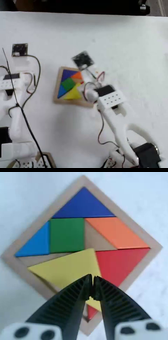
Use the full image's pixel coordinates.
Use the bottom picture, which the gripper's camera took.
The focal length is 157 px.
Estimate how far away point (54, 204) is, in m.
0.167
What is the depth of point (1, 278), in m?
0.160
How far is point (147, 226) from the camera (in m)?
0.173
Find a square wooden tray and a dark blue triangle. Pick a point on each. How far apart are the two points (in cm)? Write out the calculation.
Square wooden tray: at (146, 240), depth ≈ 17.1 cm
Dark blue triangle: at (84, 205), depth ≈ 17.0 cm
Gap across the image ≈ 7.8 cm
Depth gap = 17.1 - 17.0 = 0.1 cm
Total distance = √(gap across the image² + depth gap²) = √(7.8² + 0.1²) = 7.8 cm
